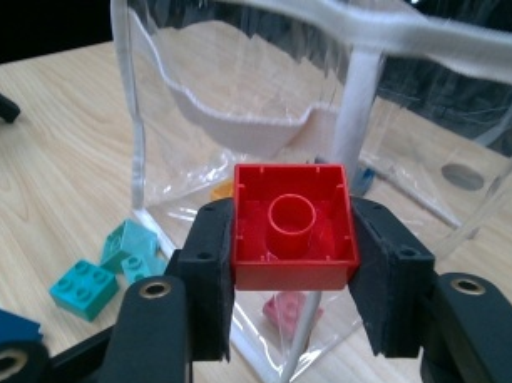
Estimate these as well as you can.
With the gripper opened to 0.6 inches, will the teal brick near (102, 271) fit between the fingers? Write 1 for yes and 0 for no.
0

